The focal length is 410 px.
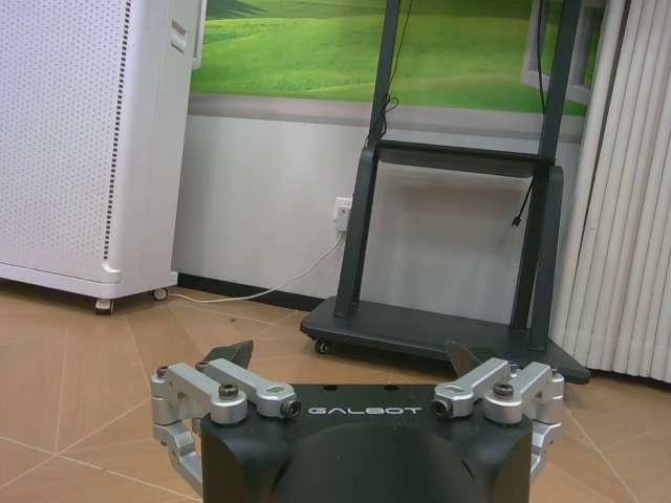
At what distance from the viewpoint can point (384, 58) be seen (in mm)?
1261

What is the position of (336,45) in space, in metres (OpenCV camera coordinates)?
(0.026, -0.734, 1.436)

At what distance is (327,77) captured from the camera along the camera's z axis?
145.0 centimetres

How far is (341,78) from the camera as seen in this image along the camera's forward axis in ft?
4.718

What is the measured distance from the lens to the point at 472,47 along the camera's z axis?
132.8 cm

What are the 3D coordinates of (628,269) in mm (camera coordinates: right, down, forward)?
(838, 46, 1129)

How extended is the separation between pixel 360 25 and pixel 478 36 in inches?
15.69

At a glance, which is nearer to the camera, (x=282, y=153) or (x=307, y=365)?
(x=307, y=365)

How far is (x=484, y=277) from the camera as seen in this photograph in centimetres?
136.5

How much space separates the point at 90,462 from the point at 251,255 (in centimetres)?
105.7

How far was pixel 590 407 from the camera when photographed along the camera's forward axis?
945mm

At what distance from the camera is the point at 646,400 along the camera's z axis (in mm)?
1029

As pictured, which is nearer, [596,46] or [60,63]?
[60,63]

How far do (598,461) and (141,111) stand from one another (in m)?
1.307

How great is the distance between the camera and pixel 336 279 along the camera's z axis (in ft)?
4.863

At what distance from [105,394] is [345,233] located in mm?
924

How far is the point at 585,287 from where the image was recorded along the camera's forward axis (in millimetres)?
1155

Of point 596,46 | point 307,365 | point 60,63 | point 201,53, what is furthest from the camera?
point 201,53

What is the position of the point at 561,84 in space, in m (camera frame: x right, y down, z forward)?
(0.675, -0.491, 1.173)

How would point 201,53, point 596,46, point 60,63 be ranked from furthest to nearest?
point 201,53, point 596,46, point 60,63

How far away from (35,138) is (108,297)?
0.485 m

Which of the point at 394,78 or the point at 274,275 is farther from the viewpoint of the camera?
the point at 274,275

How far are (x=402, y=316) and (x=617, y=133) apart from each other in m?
0.791
